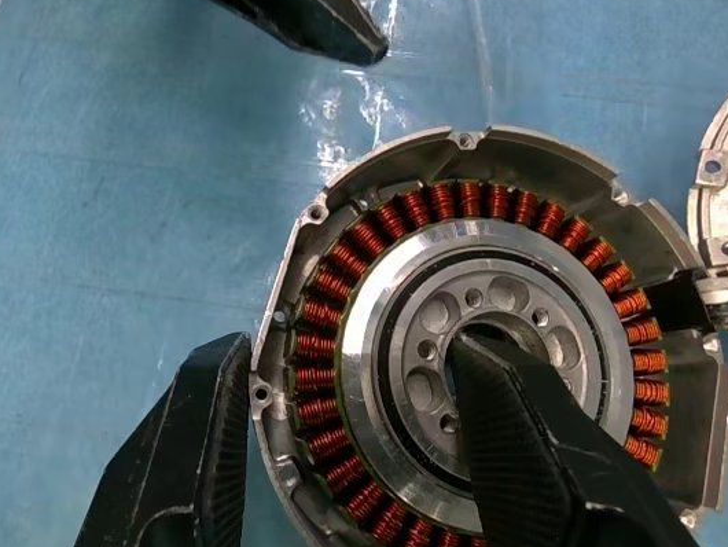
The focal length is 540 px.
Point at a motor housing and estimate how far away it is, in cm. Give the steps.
Location: (416, 370)
Edge pixels: (268, 471), (699, 255)
Size in pixels = sqrt((699 - 268)^2 + (471 - 255)^2) = 482 px
Actual size ≈ 9.2 cm
Depth = focal length * actual size / size in pixels = 540 * 9.2 / 482 = 10.3 cm
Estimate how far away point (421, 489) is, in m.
0.099
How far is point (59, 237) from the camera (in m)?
0.148
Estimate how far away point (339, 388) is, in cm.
10.3
